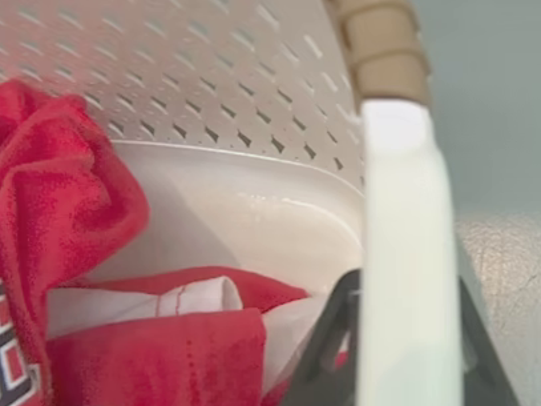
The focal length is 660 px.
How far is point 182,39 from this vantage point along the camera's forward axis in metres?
0.179

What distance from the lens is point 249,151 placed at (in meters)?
0.210

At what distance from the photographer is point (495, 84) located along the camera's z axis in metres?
0.240

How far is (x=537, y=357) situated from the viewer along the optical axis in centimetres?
20.6

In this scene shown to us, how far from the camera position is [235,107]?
0.196m

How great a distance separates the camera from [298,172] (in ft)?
0.671

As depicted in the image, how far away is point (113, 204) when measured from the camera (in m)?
0.182

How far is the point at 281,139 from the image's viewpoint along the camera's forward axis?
0.200 meters

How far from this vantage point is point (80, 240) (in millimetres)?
173

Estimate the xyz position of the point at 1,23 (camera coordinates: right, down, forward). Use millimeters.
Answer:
(-72, -49, 206)

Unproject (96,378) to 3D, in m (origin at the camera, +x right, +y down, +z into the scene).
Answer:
(-0.039, 0.040, 0.159)
